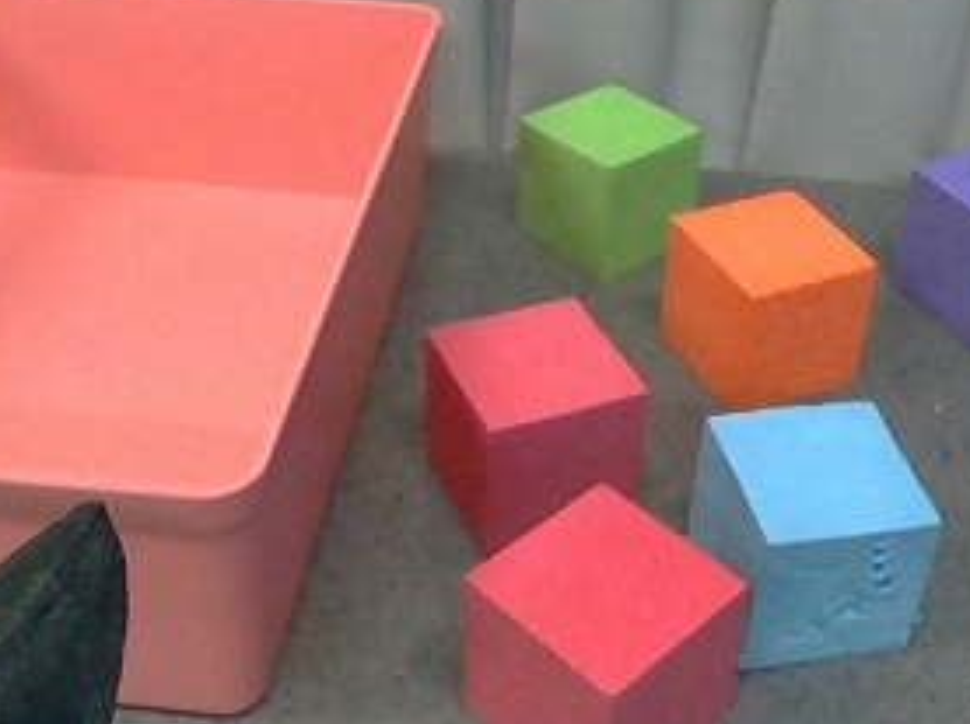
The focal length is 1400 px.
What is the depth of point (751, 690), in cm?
44.6
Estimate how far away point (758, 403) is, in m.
0.560
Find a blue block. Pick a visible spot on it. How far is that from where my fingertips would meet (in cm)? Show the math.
Where the fingertips would meet: at (690, 598), depth ≈ 10.2 cm
Blue block: at (817, 512), depth ≈ 42.9 cm
Ahead = object depth − fingertip depth = 42.9 − 10.2 = 32.7 cm
Right of the fingertips ≈ 6.8 cm
Down from the fingertips ≈ 4.3 cm
Distance = √(ahead² + right² + down²) = √(32.7² + 6.8² + 4.3²) = 33.7 cm
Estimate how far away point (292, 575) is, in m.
0.436
